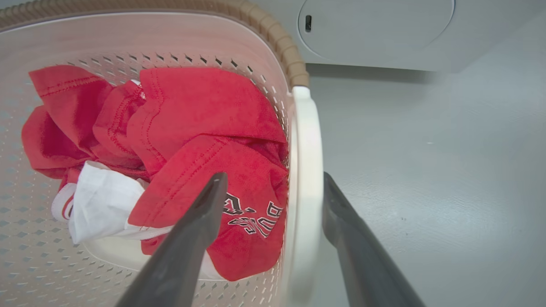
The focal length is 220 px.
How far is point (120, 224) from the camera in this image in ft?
0.57

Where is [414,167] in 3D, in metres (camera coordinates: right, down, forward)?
(0.142, 0.014, 0.217)

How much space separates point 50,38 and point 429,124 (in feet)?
1.08

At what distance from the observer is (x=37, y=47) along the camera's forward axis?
16.7 cm

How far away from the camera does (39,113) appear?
0.580ft

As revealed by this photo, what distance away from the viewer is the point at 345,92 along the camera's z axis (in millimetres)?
245

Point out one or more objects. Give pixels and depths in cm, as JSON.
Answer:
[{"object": "white machine", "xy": [377, 30], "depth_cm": 19.9}]

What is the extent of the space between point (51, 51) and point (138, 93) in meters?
0.08

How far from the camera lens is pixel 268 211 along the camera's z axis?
130 mm

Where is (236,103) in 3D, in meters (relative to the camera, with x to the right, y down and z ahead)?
(-0.024, -0.032, 0.145)

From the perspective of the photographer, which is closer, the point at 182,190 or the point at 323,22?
the point at 182,190

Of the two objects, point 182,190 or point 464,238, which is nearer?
point 182,190

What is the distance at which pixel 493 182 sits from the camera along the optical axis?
0.20 meters

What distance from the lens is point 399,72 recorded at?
0.24 metres

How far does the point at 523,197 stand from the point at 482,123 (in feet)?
0.26

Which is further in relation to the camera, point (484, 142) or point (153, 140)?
point (484, 142)

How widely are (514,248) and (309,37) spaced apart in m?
0.28

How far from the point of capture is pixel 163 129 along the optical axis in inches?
5.65
